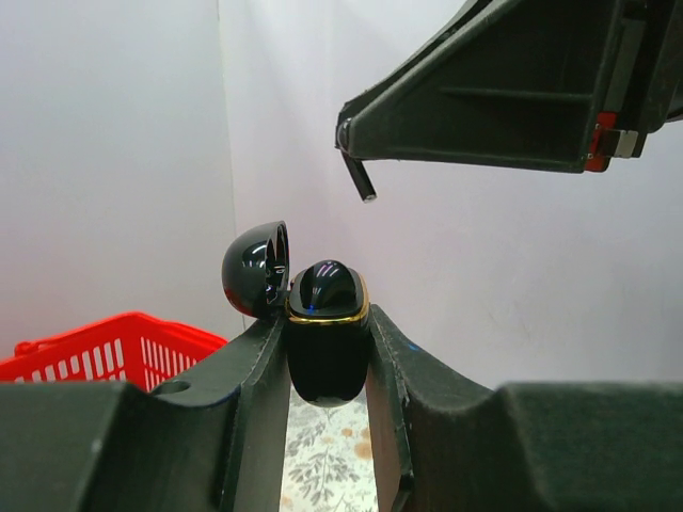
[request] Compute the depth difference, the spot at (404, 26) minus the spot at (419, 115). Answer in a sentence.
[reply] Subtracting the depth of the spot at (419, 115) from that of the spot at (404, 26) gives 49.4 cm.
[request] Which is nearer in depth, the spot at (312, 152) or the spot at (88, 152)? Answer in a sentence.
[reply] Comparing how far the spot at (312, 152) and the spot at (88, 152) are from the camera, the nearer is the spot at (88, 152).
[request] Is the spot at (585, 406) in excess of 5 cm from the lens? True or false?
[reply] false
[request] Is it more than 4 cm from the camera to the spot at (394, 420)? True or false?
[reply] true
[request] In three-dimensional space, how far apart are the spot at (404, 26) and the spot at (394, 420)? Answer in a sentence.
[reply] Taking depth into account, the spot at (404, 26) and the spot at (394, 420) are 69.3 cm apart.
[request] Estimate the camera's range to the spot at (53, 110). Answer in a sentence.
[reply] In camera coordinates, the spot at (53, 110) has a depth of 58.7 cm.
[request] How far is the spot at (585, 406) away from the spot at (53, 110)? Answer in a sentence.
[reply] The actual distance between the spot at (585, 406) and the spot at (53, 110) is close to 72.9 cm.
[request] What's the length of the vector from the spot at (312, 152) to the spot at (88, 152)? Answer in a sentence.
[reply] In the real scene, the spot at (312, 152) and the spot at (88, 152) are separated by 36.5 cm, point to point.
